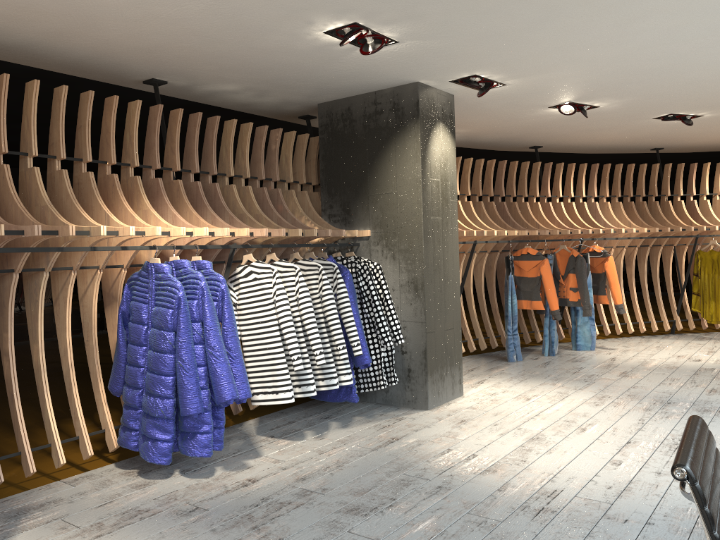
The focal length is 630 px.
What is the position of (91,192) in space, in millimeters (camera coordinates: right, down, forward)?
(-1821, -524, 4228)

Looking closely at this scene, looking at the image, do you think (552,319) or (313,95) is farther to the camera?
(552,319)

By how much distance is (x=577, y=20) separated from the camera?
392 centimetres

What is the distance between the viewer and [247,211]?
5.42 m

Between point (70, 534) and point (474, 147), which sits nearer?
point (70, 534)

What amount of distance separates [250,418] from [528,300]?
3.93m

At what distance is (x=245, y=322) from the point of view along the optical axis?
4584 millimetres

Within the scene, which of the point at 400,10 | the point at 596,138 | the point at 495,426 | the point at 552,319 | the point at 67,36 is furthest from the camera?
the point at 596,138

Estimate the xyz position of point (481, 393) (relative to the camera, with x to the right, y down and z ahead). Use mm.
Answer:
(1138, 1154, 5854)

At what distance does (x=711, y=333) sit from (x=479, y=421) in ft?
19.8

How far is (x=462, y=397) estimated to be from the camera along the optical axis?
574 centimetres

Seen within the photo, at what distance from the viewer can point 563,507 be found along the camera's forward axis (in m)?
3.26

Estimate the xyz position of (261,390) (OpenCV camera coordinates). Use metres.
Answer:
(-0.71, 0.86, 4.51)

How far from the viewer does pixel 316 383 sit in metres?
4.85

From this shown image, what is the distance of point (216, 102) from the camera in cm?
572

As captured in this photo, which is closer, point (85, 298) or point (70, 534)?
point (70, 534)

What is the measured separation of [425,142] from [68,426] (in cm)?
383

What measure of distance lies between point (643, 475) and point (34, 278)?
3.91 meters

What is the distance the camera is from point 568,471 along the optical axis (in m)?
3.78

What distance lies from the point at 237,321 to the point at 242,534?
1.87 m

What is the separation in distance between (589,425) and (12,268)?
411 centimetres

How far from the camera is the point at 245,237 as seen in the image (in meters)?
4.93

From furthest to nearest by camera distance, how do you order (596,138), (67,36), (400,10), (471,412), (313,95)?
1. (596,138)
2. (313,95)
3. (471,412)
4. (67,36)
5. (400,10)
